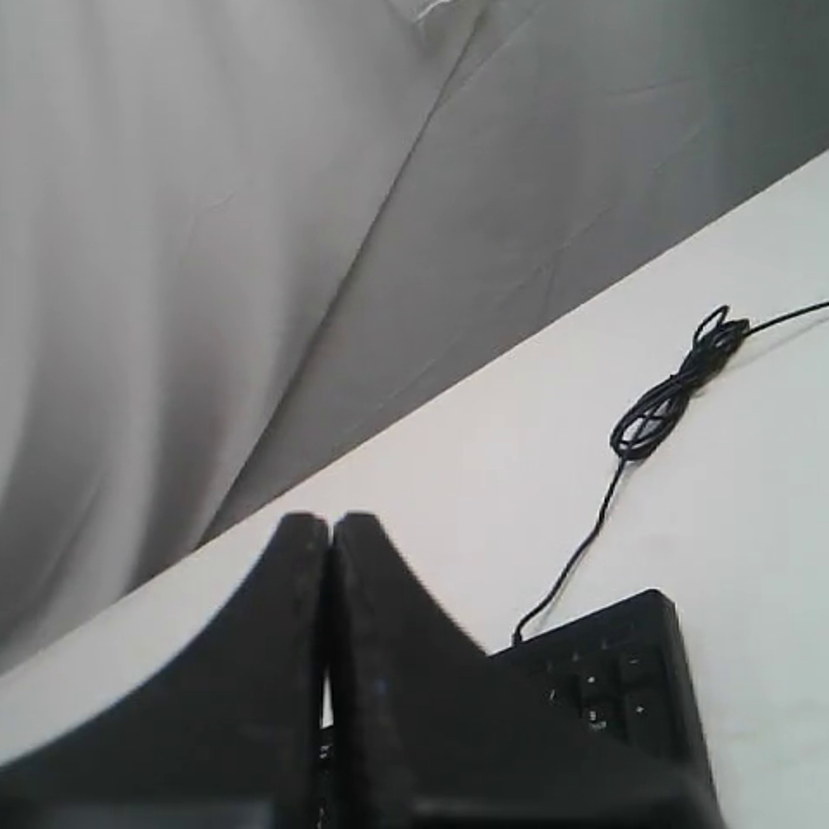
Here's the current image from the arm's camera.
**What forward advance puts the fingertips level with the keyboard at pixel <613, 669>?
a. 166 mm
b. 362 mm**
a

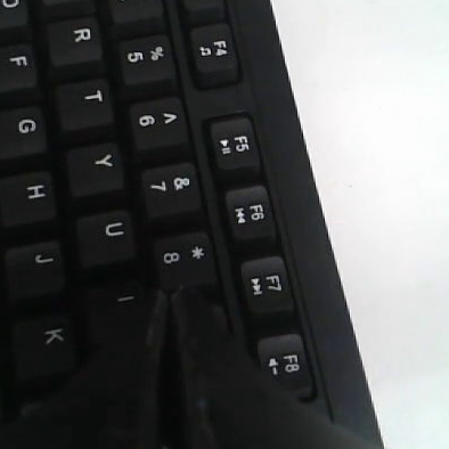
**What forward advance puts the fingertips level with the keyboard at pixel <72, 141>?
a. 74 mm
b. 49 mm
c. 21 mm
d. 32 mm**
b

